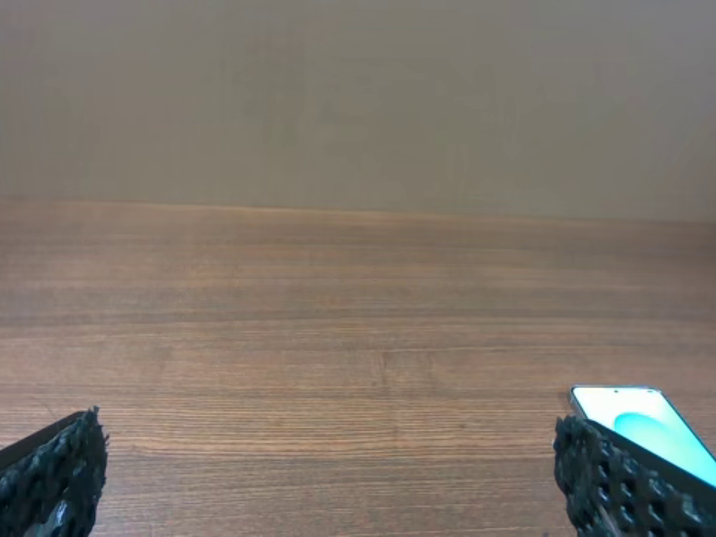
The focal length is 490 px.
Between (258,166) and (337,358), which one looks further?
(258,166)

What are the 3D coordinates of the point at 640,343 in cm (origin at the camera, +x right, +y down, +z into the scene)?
(24.9, 6.7, 43.2)

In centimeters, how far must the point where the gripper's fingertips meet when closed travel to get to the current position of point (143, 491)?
22.6

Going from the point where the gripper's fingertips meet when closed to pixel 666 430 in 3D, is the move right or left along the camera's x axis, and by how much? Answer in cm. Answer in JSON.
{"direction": "right", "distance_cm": 21.5}

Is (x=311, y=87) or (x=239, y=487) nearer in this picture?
(x=239, y=487)

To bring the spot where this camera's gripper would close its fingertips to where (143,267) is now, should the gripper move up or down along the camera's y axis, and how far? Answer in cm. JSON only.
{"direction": "up", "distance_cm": 3.5}

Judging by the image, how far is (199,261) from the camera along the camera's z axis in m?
0.490

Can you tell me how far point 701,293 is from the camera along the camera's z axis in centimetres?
52.0

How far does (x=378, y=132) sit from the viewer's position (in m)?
0.592

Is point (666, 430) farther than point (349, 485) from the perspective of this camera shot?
Yes

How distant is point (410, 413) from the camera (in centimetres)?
33.5

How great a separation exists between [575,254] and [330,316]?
1.061 feet

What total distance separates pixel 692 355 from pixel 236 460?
38.6 centimetres

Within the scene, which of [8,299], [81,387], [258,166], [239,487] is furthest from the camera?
[258,166]

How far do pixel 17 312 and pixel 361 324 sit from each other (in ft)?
0.959

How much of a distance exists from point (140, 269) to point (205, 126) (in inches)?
7.93

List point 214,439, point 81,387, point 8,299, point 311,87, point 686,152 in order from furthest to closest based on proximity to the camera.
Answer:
1. point 686,152
2. point 311,87
3. point 8,299
4. point 81,387
5. point 214,439

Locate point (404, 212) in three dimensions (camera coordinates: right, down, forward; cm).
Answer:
(6.1, -7.4, 64.5)

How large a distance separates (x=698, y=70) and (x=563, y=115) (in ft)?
0.536

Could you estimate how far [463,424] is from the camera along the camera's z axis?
0.331 m

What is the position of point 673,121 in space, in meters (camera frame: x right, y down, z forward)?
(0.396, -0.185, 0.617)

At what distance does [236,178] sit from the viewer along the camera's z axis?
606 millimetres

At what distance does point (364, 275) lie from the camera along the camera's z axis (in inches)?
19.51

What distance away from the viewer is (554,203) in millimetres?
663

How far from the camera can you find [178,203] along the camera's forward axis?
0.612 m

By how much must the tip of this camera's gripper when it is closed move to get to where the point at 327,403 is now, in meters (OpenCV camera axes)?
(-0.017, 0.060, 0.242)

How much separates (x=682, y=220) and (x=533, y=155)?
10.03 inches
